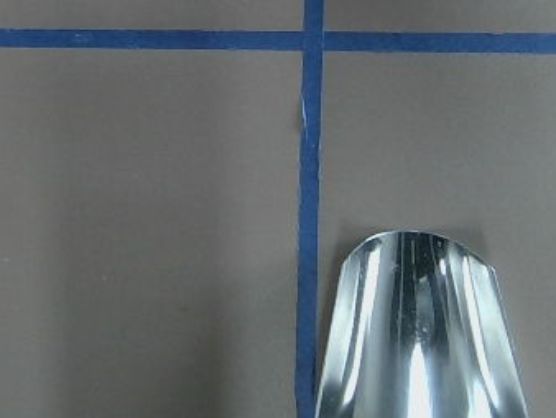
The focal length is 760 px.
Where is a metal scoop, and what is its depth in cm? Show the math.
Pixel: (421, 402)
Edge pixels: (324, 366), (515, 366)
Apparent size = 515 - 324 = 191 px
True size ≈ 8.8 cm
Distance = focal length * true size / apparent size = 760 * 8.8 / 191 = 35.0 cm
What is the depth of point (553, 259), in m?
0.369
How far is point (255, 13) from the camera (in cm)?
39.0
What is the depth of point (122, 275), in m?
0.393
